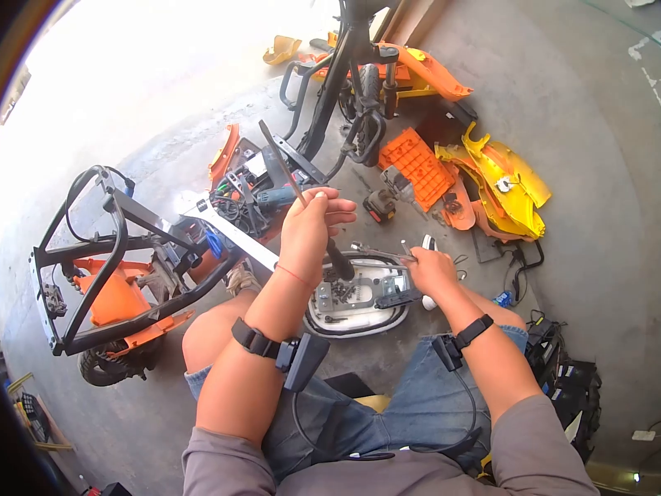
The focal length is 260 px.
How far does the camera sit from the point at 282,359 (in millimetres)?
257

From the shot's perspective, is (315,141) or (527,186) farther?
(527,186)

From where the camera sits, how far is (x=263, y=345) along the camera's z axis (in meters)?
0.26

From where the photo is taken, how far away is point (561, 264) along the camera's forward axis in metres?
0.85

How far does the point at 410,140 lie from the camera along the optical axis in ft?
3.42

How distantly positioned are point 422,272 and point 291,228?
260 mm

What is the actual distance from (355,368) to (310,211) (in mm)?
738

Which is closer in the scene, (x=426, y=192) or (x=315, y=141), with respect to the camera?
(x=315, y=141)

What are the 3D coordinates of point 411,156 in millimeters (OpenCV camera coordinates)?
(348, -409, 1033)

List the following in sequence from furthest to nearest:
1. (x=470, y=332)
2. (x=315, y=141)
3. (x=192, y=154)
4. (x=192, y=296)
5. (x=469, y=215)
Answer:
(x=469, y=215)
(x=192, y=154)
(x=315, y=141)
(x=192, y=296)
(x=470, y=332)

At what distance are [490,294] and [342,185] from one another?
0.85 metres

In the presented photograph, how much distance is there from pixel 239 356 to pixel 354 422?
0.28 meters

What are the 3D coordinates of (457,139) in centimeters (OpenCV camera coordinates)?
(56.0, -49.4, 96.7)

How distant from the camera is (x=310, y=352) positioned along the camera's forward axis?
25.9cm

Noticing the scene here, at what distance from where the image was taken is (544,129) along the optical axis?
2.183 feet

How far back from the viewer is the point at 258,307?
27.2 cm

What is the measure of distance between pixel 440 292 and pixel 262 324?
0.29 metres

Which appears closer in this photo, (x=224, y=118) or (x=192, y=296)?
(x=192, y=296)

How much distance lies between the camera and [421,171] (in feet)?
3.38

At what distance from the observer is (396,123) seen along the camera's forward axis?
106.1 centimetres

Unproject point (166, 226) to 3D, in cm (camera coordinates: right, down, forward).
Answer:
(-43.1, -5.4, 56.1)

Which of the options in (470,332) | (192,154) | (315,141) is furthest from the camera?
(192,154)

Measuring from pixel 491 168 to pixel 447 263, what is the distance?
2.404 ft
